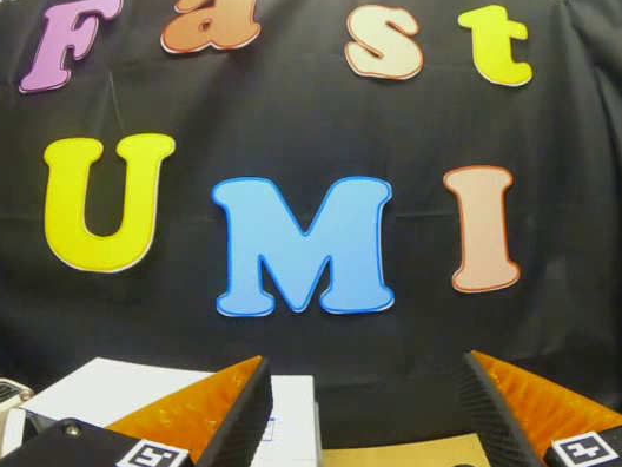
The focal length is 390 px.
- estimated depth of the microwave at pixel <288, 466> (cm): 34.3
- point <541, 419> vs point <414, 230> nearer: point <541, 419>
- point <317, 444> vs point <448, 215> farther: point <448, 215>
- distance from the microwave at pixel <288, 466> to point <270, 328> (cm): 36.8
- point <531, 109> distance from viewpoint (cm): 73.6
- distance from point <531, 109> to point <541, 419> (cm): 88.5
